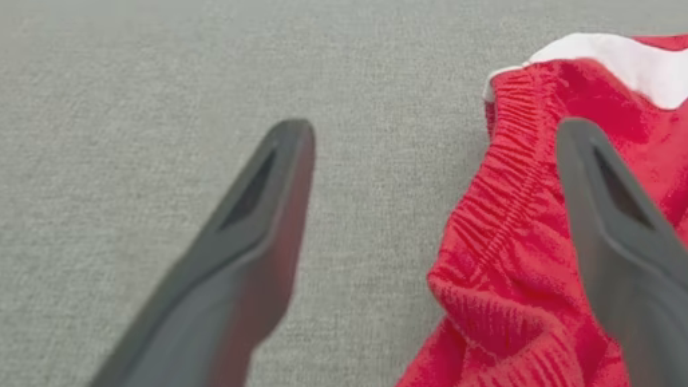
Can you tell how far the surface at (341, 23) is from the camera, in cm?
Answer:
about 38.8 cm
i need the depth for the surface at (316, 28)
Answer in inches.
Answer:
about 15.0 in
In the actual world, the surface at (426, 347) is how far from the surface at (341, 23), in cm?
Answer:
about 25.8 cm
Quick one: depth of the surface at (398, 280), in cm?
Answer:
about 22.2 cm
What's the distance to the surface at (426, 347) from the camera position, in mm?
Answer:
about 174 mm
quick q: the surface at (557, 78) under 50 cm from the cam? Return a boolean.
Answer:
true
